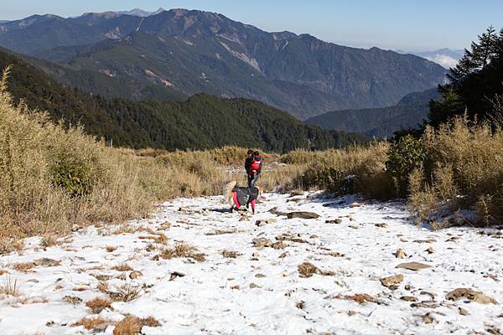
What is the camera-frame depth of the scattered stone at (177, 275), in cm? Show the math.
Edges: (169, 279), (185, 274)
Actual span across the view ≈ 19.8 cm
Apparent span = √((185 − 169)² + (279 − 274)²) = 17 px
Focal length ≈ 390 px
Distance from the camera = focal length × actual span ÷ apparent span = 390 × 19.8 ÷ 17 = 454.2 cm
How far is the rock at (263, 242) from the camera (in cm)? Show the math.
Edges: (252, 243), (272, 242)
Actual span across the view ≈ 31.6 cm
Apparent span = √((272 − 252)² + (243 − 242)²) = 20 px
Distance from the camera = focal length × actual span ÷ apparent span = 390 × 31.6 ÷ 20 = 616.2 cm
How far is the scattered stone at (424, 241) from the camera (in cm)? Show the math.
Edges: (412, 241), (436, 241)
Actual span across the view ≈ 36.8 cm
Apparent span = 436 − 412 = 24 px
Distance from the camera = focal length × actual span ÷ apparent span = 390 × 36.8 ÷ 24 = 598.0 cm
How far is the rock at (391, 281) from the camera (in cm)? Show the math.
Edges: (381, 283), (403, 277)
Actual span across the view ≈ 27.0 cm
Apparent span = √((403 − 381)² + (283 − 277)²) = 23 px
Distance from the camera = focal length × actual span ÷ apparent span = 390 × 27.0 ÷ 23 = 457.8 cm
